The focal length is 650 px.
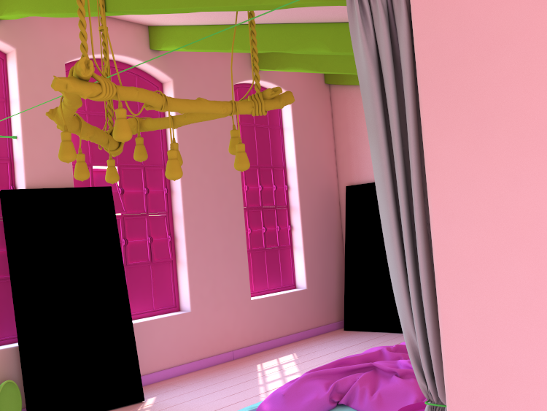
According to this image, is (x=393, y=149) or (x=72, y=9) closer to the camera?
(x=393, y=149)

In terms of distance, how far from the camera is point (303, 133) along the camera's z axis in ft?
32.1

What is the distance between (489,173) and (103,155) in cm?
534

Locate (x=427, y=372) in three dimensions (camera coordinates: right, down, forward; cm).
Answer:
(69, 75, 295)

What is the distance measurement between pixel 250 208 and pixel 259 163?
0.70 m

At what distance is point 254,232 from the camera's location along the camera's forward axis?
9.06 m

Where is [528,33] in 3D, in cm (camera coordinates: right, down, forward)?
(99, -67, 257)

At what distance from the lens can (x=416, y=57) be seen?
2.88 metres

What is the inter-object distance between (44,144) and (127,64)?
5.45 feet

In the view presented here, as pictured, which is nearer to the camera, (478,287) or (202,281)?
(478,287)

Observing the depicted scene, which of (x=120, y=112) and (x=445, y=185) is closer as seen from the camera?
(x=445, y=185)

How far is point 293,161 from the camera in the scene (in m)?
9.62

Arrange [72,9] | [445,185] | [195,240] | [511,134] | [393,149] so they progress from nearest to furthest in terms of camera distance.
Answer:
[511,134] → [445,185] → [393,149] → [72,9] → [195,240]

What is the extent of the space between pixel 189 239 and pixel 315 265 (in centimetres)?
256

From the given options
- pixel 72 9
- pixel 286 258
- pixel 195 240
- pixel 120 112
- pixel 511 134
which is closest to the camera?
pixel 511 134

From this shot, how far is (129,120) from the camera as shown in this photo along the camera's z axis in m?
4.60

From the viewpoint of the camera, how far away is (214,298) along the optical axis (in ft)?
26.4

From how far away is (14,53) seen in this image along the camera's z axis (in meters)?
6.28

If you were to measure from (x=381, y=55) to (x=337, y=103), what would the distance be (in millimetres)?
7373

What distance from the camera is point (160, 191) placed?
25.6 feet

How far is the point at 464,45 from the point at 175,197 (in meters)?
5.53

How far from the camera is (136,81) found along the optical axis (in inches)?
302

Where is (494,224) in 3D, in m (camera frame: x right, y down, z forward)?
(0.89, 0.08, 2.67)
